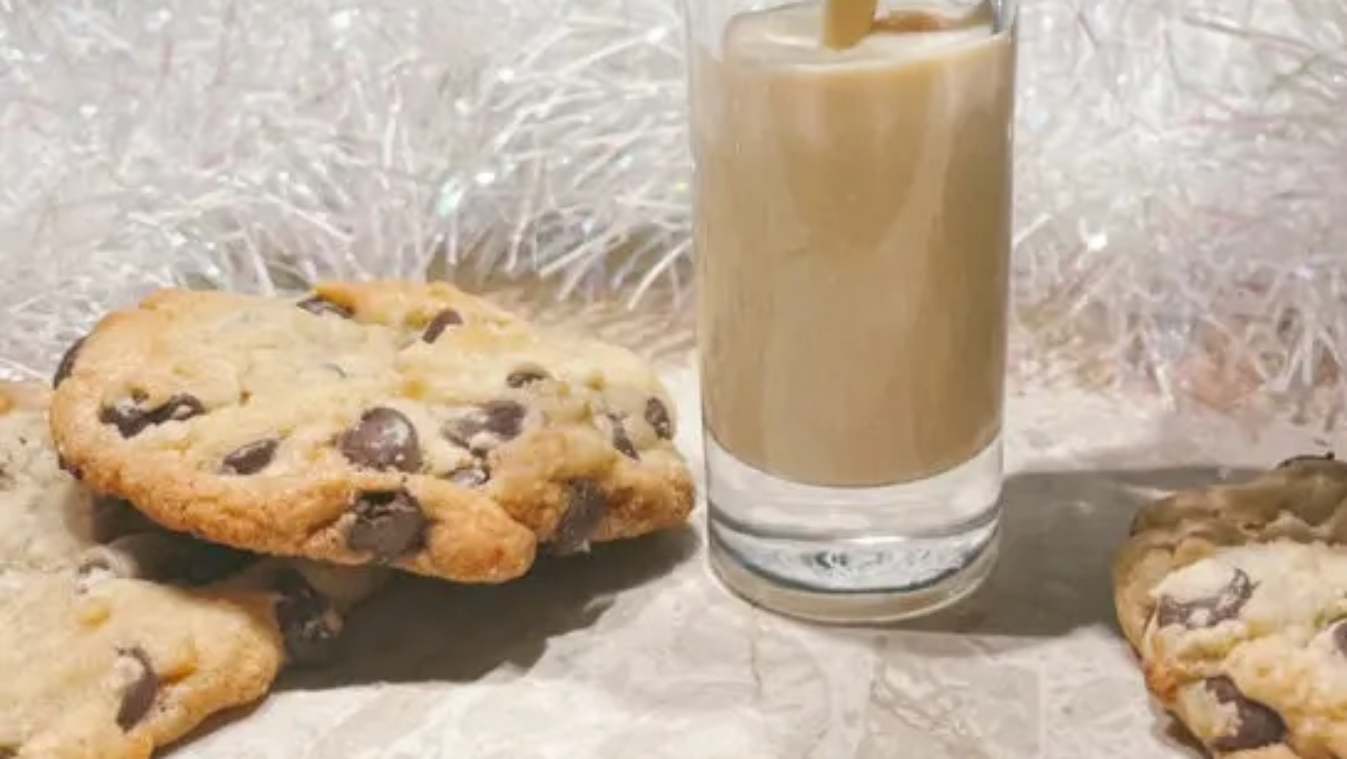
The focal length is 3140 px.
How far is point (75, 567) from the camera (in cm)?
33.4
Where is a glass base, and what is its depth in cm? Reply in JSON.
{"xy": [853, 540], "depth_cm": 34.9}
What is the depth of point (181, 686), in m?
0.320
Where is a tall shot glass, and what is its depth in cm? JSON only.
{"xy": [851, 139], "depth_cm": 33.7}
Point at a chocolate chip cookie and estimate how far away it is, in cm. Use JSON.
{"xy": [374, 426], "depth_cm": 33.3}
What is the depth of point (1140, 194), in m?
0.411
